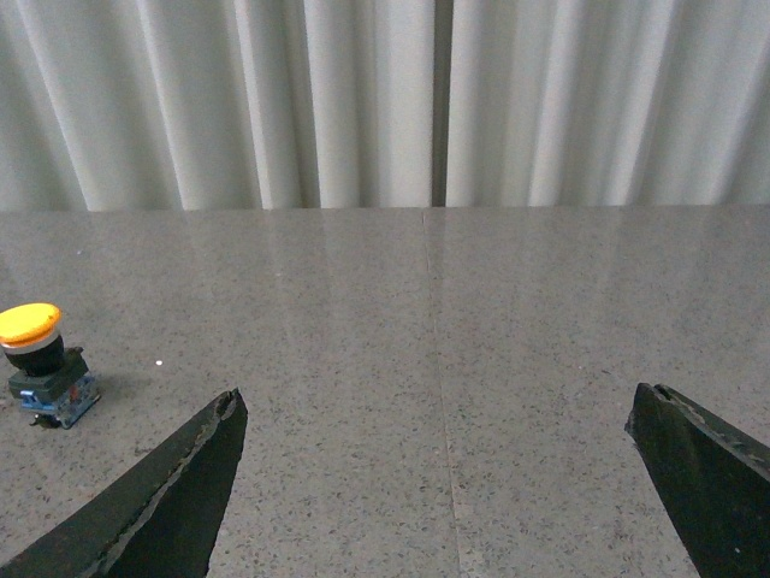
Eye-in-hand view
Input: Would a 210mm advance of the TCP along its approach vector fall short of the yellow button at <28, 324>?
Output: no
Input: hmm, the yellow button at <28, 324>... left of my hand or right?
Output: left
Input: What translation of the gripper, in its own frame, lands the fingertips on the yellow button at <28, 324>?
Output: 221mm left, then 87mm down, then 159mm forward
